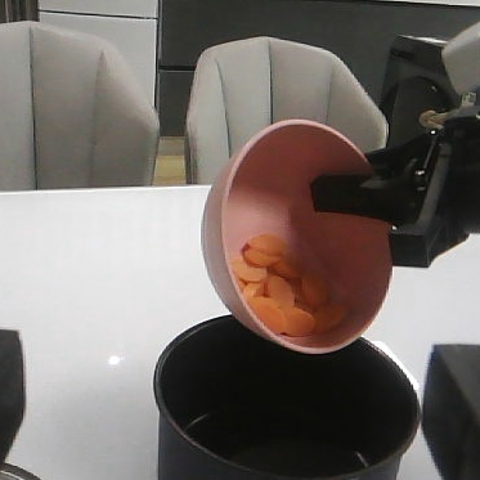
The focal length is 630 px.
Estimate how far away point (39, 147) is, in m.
1.358
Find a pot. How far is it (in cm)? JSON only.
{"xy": [276, 435], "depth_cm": 47.7}
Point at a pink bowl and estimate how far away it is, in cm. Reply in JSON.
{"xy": [259, 194], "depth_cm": 40.1}
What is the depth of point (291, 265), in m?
0.408
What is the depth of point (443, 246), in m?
0.335
